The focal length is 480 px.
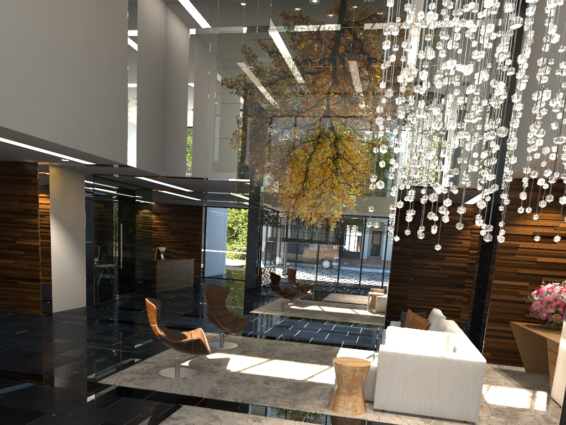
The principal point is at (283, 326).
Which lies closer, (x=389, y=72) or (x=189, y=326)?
(x=389, y=72)

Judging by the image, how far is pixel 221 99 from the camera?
8.14 meters

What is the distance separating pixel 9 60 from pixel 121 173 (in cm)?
394

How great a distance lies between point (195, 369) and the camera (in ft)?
20.0

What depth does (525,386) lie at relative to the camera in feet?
20.6

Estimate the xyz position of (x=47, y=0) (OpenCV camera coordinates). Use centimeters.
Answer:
(-301, -417, 608)

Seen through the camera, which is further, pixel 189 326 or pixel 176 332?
pixel 189 326

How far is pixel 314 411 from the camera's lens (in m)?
4.85

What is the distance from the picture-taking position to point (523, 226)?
7.03 meters

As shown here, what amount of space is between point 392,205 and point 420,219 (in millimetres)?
8835

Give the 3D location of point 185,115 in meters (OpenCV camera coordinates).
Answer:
(-1.90, -4.10, 9.26)

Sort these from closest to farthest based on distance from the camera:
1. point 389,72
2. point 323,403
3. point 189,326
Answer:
point 323,403
point 389,72
point 189,326

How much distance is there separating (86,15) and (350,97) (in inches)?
160

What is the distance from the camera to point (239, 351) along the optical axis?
7.18 meters

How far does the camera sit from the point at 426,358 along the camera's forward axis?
475cm

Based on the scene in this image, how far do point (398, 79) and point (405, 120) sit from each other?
6.24 m

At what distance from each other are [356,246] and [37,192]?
595cm

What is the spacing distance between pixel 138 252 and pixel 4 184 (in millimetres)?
3857

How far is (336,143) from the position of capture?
25.7 feet

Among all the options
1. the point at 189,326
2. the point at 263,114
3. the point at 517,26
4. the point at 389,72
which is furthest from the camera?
the point at 189,326

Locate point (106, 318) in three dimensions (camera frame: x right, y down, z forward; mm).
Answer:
(-3406, -167, 9193)

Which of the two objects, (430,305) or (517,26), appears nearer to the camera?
(517,26)

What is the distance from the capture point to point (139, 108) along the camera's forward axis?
27.6 ft
